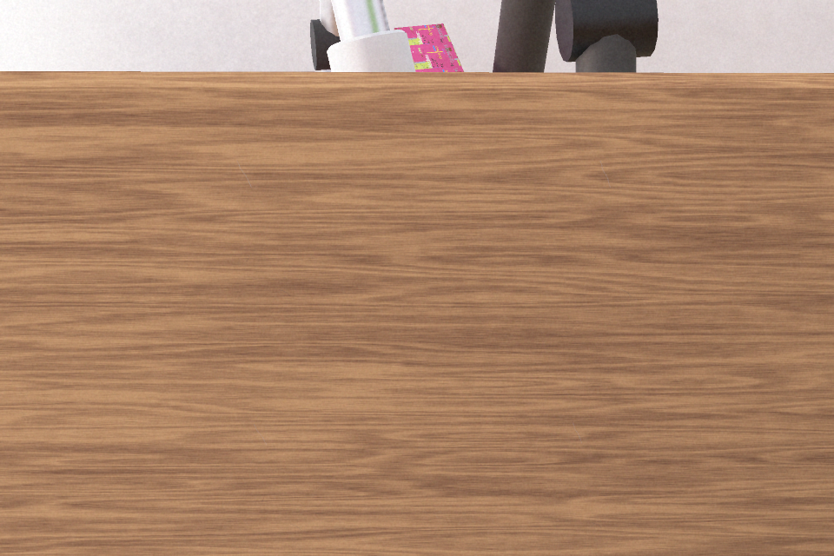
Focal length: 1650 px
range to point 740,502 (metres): 1.41
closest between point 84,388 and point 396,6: point 84,388
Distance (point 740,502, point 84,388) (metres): 0.56
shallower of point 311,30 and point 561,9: point 561,9
